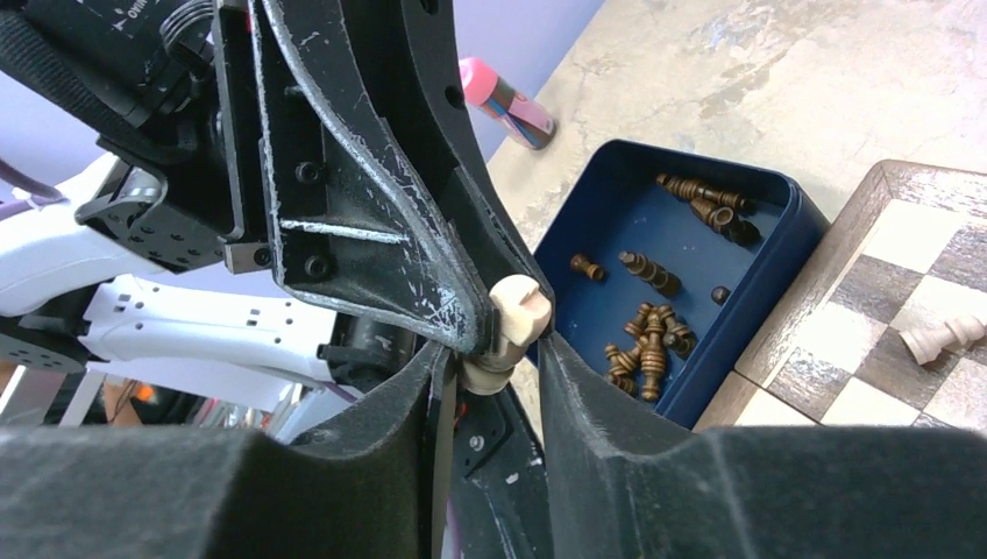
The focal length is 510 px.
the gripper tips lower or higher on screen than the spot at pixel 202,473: higher
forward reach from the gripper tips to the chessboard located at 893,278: 3.1 in
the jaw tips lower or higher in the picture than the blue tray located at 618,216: lower
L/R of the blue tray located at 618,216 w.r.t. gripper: right
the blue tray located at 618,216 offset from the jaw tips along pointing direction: 9.7 in
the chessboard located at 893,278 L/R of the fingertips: right
